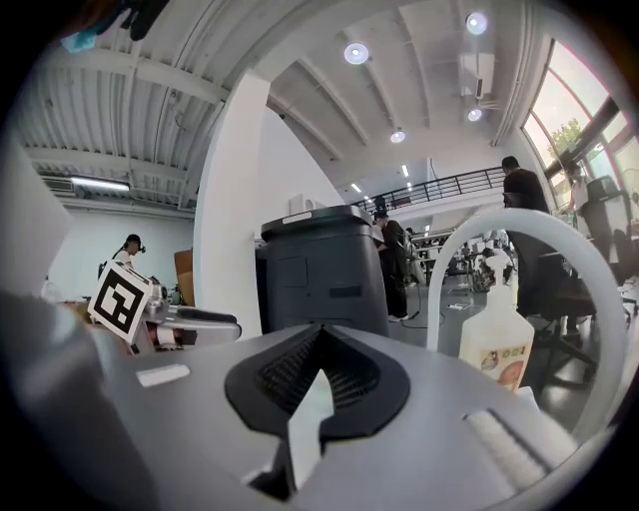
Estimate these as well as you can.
1. Find which of the spot at pixel 403,161 and the spot at pixel 183,271 lies farther from the camera.
The spot at pixel 403,161.
2. Between the spot at pixel 325,142 and the spot at pixel 432,203, how far is it?
About 4.5 metres.
3. Could you check if the spot at pixel 325,142 is closer to the camera than 10 metres?
Yes.
4. Estimate depth: the spot at pixel 432,203.
About 4.4 metres.
5. how much farther is the spot at pixel 189,298 compared to the spot at pixel 221,297
About 0.7 metres.
6. Compute the depth of the spot at pixel 445,142 in camera coordinates.
About 3.6 metres.
7. In three-dimensional space, how far apart are the spot at pixel 189,298 and the spot at pixel 403,161?
About 6.8 metres.
